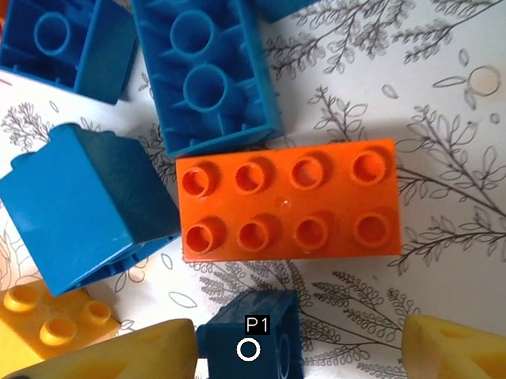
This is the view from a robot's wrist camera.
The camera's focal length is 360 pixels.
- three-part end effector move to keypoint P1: 0.5 inches left, 0.1 inches down and 0.1 inches back
